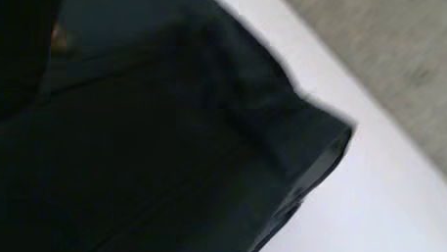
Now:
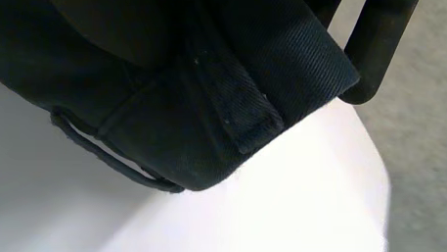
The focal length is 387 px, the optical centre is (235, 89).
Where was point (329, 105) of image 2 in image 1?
out of view
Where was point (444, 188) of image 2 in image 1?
out of view
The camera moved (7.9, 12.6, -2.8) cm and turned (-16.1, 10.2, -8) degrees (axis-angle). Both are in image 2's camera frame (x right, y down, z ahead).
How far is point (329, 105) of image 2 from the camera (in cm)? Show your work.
Same point in image 1: out of view, so can't triangulate
Depth by eye ≈ 58.1 cm
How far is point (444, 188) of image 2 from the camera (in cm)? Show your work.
Same point in image 1: out of view, so can't triangulate
Depth by eye ≈ 64.5 cm
